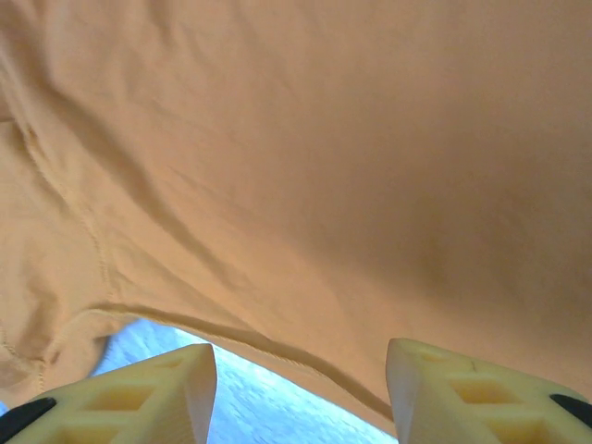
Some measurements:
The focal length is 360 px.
- Which lies at the greater depth: the surface at (x=99, y=37) or the surface at (x=316, y=58)? Use a full sentence.
- In terms of distance to the camera, between the surface at (x=99, y=37) and the surface at (x=316, y=58) the larger belongs to the surface at (x=99, y=37).
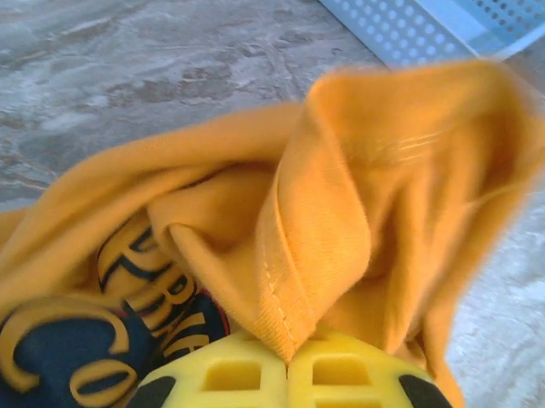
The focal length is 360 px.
- Which lies at the greater depth: the surface at (x=388, y=386) or the surface at (x=540, y=96)? Use a full sentence.
- In terms of distance to the camera, between the surface at (x=388, y=386) and the surface at (x=540, y=96) the larger belongs to the surface at (x=540, y=96).
